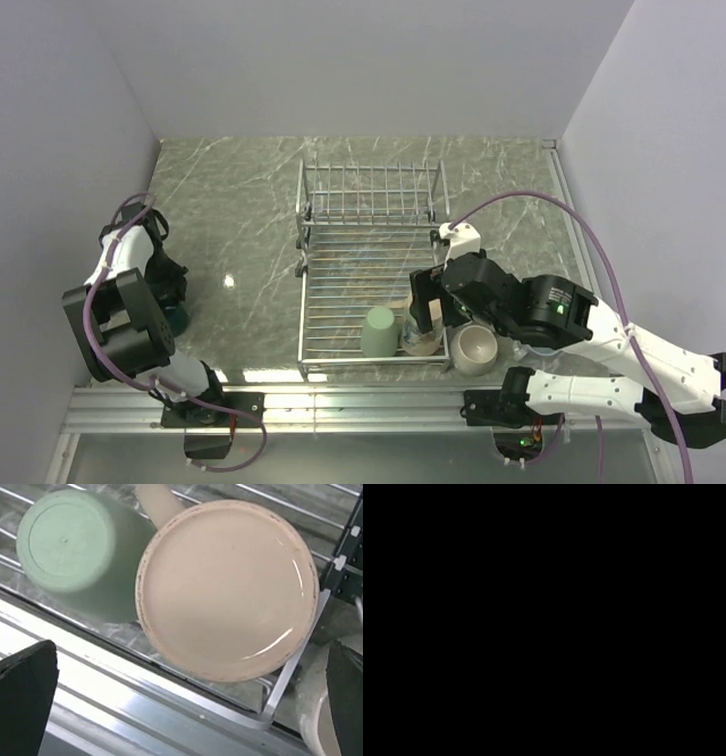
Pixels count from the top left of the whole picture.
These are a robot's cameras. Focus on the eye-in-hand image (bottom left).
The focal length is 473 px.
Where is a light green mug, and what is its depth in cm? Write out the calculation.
Position in the image: (71, 545)
Edge pixels: (69, 607), (95, 493)
Size in the image = sqrt((95 - 69)^2 + (607 - 493)^2) = 117 px
Physical size ≈ 6.0 cm
Depth = focal length * physical size / size in the image = 473 * 6.0 / 117 = 24.3 cm
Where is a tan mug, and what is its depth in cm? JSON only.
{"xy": [227, 587], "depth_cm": 19.0}
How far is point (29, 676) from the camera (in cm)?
12.8
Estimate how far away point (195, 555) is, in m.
0.192
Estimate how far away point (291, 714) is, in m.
0.375
